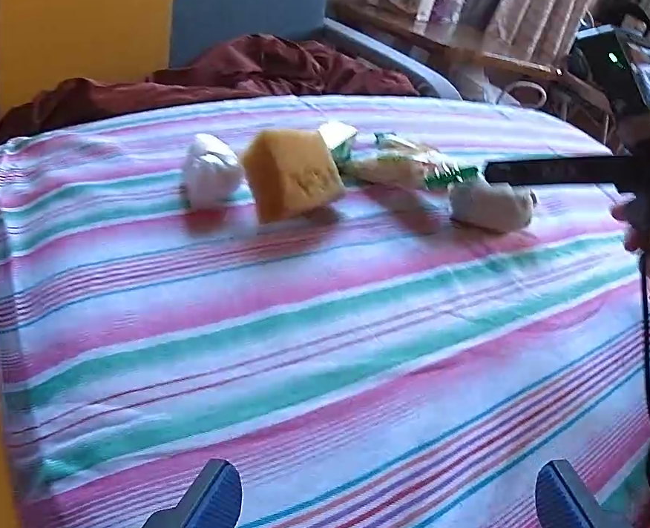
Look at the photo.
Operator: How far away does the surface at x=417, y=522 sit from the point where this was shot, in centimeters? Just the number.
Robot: 16.2
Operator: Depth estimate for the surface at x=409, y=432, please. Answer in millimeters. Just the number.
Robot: 197
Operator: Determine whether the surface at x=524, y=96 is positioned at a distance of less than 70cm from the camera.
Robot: no
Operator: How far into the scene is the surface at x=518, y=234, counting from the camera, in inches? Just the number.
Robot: 14.7
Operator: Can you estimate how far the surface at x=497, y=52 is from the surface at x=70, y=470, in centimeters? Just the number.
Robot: 134.3
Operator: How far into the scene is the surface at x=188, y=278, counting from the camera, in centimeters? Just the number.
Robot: 25.9
